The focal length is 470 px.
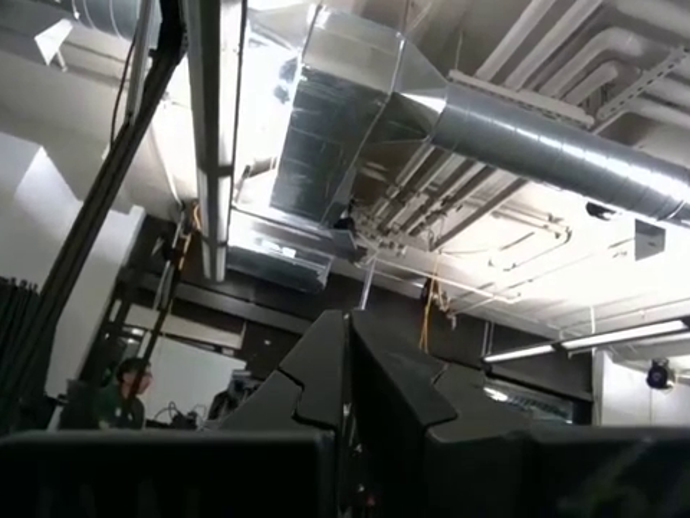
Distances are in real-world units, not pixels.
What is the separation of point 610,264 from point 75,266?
3777 mm

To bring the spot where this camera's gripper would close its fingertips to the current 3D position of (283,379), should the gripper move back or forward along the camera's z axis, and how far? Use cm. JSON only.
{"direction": "back", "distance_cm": 3.8}

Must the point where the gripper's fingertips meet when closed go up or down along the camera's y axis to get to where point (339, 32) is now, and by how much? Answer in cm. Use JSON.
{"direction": "up", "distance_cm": 106.3}

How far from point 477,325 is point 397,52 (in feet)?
12.11

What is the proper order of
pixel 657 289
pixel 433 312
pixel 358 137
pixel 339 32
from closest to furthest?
pixel 339 32, pixel 358 137, pixel 657 289, pixel 433 312

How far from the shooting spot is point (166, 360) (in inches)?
169.47

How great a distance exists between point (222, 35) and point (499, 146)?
130.4 centimetres

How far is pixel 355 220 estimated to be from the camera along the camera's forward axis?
3.90m

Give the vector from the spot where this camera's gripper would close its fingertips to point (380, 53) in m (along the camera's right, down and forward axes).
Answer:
(0.156, -0.960, 2.045)

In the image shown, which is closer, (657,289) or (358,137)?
(358,137)

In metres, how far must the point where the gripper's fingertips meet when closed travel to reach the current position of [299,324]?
4.90

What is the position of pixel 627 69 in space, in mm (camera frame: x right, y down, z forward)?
(1260, -847, 2165)

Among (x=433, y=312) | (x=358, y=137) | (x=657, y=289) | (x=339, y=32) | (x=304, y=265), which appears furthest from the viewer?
(x=433, y=312)

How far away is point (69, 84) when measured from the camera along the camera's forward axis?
311.6cm

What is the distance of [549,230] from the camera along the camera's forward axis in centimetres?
349.6

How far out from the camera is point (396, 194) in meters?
3.52

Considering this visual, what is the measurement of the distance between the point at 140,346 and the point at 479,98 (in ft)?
11.74

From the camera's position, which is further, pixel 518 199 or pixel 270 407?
pixel 518 199

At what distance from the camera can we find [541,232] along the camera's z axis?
11.574ft

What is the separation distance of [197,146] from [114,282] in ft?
8.38

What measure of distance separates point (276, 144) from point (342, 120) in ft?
2.22

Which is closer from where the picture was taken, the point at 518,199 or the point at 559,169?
the point at 559,169

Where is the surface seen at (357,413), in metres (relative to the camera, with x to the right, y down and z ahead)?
(0.002, 0.031, 0.093)

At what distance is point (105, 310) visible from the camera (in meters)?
4.22

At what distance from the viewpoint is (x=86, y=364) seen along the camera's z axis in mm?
4032

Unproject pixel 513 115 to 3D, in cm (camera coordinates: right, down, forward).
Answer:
(76.1, -64.9, 216.8)

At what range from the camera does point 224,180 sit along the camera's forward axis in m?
2.71
